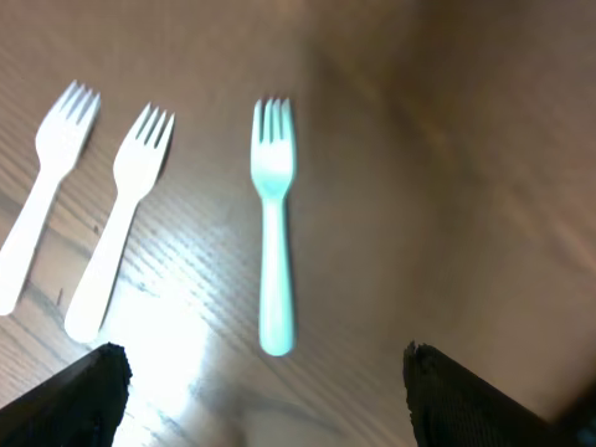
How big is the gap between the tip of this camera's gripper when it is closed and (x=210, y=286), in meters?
0.172

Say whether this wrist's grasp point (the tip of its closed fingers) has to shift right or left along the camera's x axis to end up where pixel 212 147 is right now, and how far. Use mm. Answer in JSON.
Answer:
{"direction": "left", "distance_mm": 43}

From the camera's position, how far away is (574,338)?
28.0cm

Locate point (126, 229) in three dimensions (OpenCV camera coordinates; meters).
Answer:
(-0.110, 0.004, 0.248)

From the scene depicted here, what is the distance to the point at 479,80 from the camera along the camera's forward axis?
0.246 metres

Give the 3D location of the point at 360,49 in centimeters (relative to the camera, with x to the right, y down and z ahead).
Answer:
(3.6, -10.2, 23.9)

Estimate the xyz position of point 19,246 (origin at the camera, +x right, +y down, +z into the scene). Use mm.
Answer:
(-182, 15, 245)

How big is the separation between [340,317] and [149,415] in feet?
0.496

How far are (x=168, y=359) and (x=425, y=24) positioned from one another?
0.265 meters

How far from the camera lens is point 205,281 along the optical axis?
258 millimetres

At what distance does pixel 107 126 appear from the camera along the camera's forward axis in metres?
0.237

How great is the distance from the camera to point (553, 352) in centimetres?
28.1

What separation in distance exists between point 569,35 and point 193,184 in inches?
9.30

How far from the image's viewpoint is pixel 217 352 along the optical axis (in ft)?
0.879

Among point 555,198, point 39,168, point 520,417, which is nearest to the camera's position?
point 520,417

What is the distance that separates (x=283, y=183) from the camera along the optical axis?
0.247m

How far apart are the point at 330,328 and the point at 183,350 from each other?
0.100 meters

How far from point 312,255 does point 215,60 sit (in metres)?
0.133

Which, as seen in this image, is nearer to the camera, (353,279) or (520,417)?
(520,417)

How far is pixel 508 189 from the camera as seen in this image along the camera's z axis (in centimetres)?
25.9

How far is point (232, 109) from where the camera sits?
24.1 cm

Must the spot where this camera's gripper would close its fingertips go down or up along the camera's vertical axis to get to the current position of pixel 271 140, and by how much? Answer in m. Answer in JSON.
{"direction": "up", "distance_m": 0.083}

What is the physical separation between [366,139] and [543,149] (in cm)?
10.7

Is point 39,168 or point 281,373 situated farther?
point 281,373

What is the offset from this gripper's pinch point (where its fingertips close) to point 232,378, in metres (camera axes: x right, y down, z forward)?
(-0.036, 0.072, 0.177)

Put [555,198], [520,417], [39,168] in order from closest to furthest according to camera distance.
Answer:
1. [520,417]
2. [39,168]
3. [555,198]

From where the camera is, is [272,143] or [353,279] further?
[353,279]
